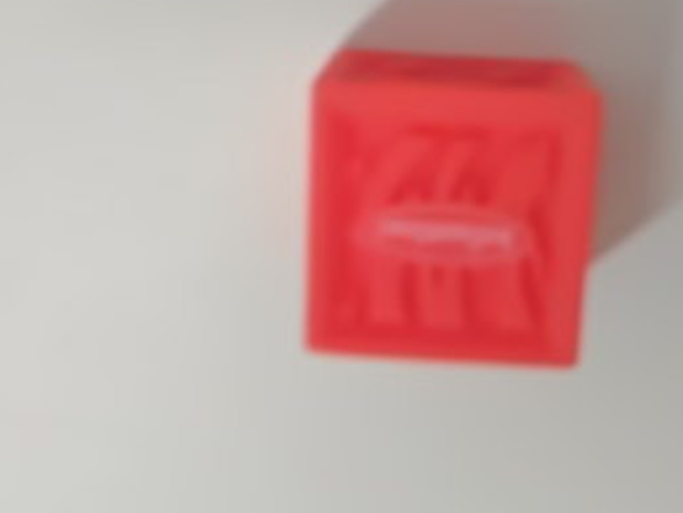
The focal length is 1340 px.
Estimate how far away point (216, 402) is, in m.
0.317
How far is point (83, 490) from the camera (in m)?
0.324
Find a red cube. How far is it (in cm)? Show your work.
Pixel: (450, 160)
Endpoints: (311, 199), (590, 216)
Size in pixels = sqrt((590 - 311)^2 + (216 - 199)^2) = 280 px
True size: about 5.3 cm
Depth = focal length * true size / size in pixels = 1340 * 5.3 / 280 = 25.4 cm
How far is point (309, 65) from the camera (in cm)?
29.3
